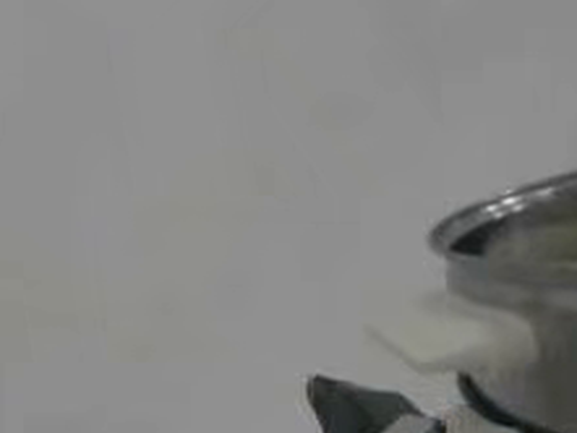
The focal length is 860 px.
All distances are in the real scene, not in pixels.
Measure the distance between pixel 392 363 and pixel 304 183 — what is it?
16.0 centimetres

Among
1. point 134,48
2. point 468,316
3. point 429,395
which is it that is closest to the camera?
point 468,316

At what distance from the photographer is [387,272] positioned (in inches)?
27.99

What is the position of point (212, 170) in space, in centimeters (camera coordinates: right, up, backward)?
(-6.2, 3.6, -68.4)

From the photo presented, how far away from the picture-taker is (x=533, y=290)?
14.13 inches

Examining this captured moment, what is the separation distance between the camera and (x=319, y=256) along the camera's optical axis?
0.702 meters

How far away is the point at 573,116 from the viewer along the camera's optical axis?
717 mm

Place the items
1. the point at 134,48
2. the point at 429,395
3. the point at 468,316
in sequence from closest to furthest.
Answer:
1. the point at 468,316
2. the point at 134,48
3. the point at 429,395

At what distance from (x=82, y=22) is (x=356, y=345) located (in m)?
0.337

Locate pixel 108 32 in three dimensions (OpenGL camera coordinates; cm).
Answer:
(-14.3, 14.6, -66.3)

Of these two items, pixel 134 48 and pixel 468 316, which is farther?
pixel 134 48

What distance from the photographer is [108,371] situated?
0.689 meters

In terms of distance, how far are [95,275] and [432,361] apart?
37.8 centimetres

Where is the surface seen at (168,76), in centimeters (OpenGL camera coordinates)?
(-9.6, 11.0, -67.3)

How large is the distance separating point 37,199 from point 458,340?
40.3 centimetres

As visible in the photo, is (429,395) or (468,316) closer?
(468,316)

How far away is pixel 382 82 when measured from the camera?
0.696 meters

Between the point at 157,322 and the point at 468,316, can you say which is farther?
the point at 157,322

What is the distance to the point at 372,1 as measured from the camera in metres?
0.688

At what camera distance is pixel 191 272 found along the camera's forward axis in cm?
69.0

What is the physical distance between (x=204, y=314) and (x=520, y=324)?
367 mm

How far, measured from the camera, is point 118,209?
26.66 inches

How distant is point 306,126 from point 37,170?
216 mm
